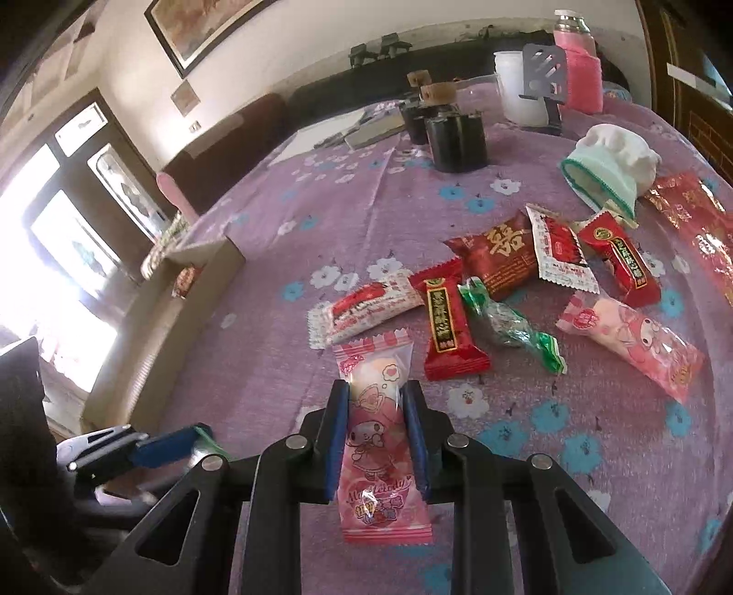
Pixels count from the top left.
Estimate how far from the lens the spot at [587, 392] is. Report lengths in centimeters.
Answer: 10.6 centimeters
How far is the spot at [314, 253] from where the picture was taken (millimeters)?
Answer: 246 millimeters
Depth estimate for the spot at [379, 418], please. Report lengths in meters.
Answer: 0.109 meters
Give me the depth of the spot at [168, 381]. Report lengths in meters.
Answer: 0.208 meters
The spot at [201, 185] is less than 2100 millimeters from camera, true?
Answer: yes
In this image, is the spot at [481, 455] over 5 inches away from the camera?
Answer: no
